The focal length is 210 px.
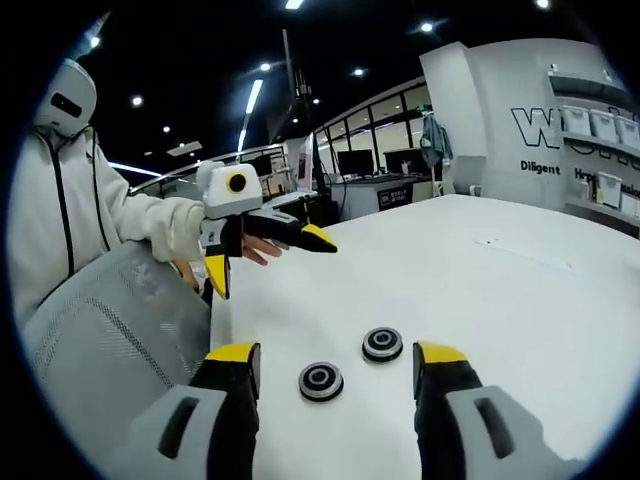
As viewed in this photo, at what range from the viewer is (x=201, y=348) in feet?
0.85

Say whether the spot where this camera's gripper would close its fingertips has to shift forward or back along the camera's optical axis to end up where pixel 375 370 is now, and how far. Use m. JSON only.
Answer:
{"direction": "forward", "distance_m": 0.061}

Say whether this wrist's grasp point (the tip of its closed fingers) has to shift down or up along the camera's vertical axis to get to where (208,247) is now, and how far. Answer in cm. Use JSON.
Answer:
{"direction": "up", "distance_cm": 6.0}

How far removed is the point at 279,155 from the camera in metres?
4.93

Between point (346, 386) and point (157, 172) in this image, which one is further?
point (157, 172)

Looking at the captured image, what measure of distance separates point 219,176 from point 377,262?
32.7 cm

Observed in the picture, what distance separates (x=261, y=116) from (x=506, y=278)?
15.715 feet

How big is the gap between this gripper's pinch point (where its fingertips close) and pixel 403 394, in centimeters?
10.1

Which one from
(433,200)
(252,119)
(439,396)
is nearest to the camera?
(439,396)

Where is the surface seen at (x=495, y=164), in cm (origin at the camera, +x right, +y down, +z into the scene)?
(178.2, -88.2, 165.0)

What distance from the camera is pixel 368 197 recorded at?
2308 mm

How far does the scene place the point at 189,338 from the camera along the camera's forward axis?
0.826 ft

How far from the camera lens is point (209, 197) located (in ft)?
0.73

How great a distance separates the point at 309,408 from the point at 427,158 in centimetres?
264.2

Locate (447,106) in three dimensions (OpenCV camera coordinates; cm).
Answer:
(139.9, -167.4, 184.4)

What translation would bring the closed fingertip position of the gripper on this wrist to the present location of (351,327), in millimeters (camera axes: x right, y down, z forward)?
(23, 43, 133)

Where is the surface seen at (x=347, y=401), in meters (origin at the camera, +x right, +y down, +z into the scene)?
(0.015, 0.144, 0.157)

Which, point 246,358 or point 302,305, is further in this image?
point 302,305

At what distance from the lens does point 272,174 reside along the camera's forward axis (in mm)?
4038

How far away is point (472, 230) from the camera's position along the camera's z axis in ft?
1.60

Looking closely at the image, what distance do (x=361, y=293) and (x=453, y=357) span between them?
223 mm

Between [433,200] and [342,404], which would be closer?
[342,404]

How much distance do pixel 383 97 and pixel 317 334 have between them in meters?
4.34

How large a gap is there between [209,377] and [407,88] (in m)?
4.15

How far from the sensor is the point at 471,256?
36.4 centimetres

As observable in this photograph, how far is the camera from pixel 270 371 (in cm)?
20.2

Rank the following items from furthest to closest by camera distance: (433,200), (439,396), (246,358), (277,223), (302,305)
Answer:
(433,200)
(302,305)
(277,223)
(246,358)
(439,396)
